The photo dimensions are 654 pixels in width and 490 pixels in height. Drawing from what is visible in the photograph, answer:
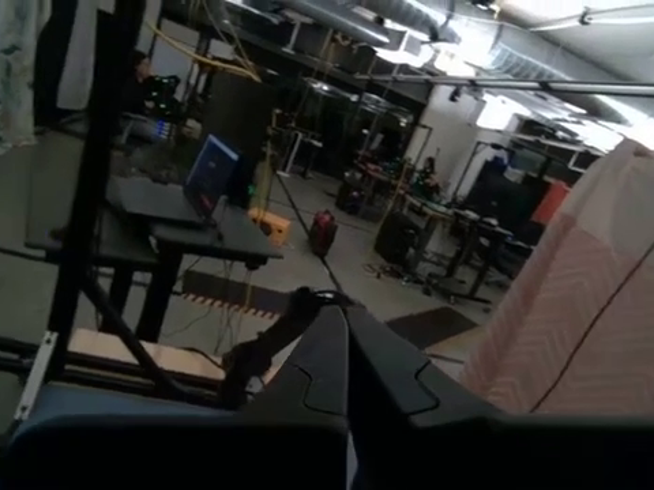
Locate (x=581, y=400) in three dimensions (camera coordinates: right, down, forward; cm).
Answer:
(95.3, 58.7, 171.7)

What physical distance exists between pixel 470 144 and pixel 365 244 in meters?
1.907

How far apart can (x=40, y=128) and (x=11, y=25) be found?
1477 millimetres

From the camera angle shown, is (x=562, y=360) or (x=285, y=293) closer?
(x=562, y=360)

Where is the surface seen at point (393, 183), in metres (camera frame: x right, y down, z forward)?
(0.878, -0.833, 6.050)

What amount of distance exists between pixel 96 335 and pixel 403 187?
16.964ft

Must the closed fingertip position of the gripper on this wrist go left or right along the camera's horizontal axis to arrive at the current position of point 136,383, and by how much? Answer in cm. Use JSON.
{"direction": "left", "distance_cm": 38.9}

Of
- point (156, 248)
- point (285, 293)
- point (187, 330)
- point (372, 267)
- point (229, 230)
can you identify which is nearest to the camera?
point (156, 248)

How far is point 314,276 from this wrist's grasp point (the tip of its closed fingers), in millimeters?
4108

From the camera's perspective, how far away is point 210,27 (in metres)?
5.652

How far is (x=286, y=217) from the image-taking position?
5499 mm

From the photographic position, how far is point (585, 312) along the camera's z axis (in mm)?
1798

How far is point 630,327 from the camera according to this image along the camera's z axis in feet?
5.531

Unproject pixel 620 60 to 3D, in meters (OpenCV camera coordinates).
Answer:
(3.095, -1.952, 4.854)

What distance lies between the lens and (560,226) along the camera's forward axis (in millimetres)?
1865

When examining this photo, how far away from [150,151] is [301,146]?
2129 mm

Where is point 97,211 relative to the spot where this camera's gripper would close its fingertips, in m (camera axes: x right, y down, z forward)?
(-0.395, -0.076, 0.624)

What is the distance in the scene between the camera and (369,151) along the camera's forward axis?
6.138 metres

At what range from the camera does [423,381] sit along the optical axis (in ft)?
0.224

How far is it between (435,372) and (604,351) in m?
1.972

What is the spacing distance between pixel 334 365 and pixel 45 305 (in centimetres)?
286.2

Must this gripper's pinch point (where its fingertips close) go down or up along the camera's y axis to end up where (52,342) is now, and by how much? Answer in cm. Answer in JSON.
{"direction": "down", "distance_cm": 15.9}

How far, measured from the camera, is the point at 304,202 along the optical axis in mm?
5967

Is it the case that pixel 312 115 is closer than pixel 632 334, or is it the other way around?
pixel 632 334

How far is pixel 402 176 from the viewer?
6028mm

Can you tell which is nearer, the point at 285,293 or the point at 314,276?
the point at 285,293

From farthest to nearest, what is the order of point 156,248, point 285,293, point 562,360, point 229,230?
point 285,293
point 562,360
point 229,230
point 156,248
